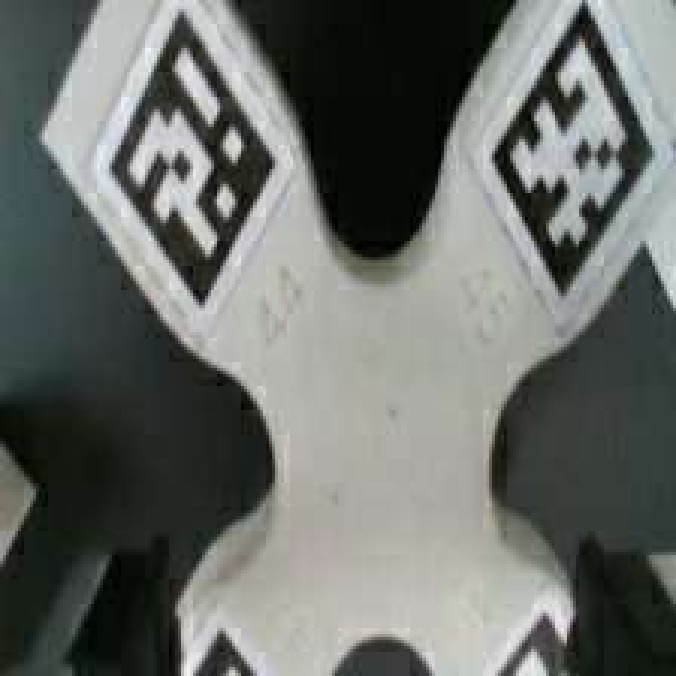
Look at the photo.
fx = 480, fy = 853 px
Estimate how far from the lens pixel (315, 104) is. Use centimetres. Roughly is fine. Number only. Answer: 12
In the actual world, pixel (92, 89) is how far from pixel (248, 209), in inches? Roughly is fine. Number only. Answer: 1
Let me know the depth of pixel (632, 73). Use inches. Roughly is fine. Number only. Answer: 3
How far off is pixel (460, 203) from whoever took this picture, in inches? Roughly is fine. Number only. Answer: 3
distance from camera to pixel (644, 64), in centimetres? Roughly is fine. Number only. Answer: 7
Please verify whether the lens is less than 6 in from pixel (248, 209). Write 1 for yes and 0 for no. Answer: 1
